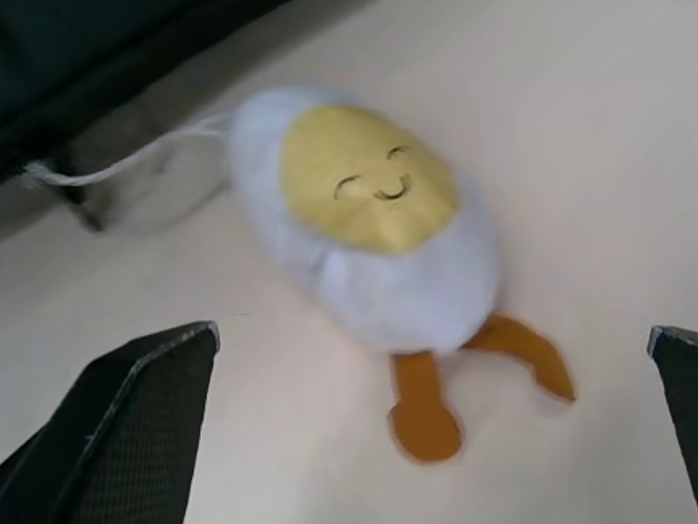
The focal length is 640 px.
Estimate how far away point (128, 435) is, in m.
0.07
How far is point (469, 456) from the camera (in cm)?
16.4
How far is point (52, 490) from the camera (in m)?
0.06
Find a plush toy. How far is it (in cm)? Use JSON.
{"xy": [365, 217], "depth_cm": 16.4}
